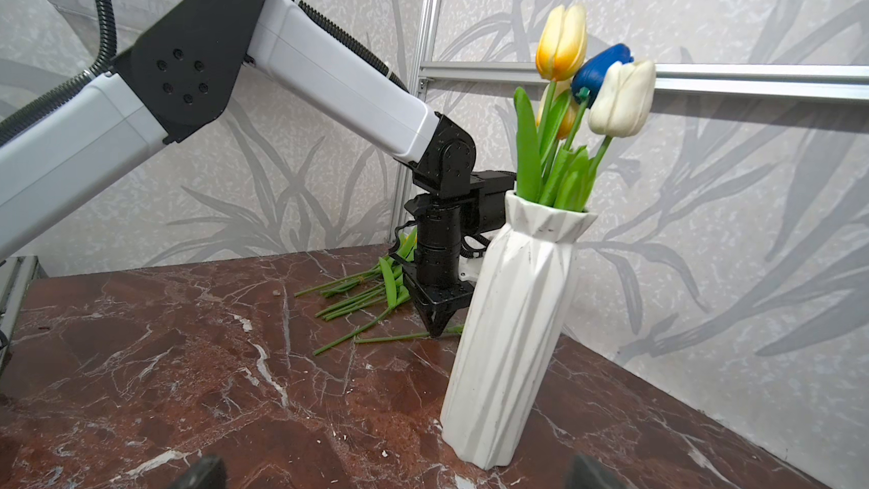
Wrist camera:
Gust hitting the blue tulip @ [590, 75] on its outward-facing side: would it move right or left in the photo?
Left
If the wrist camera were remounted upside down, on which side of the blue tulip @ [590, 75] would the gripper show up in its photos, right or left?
Right
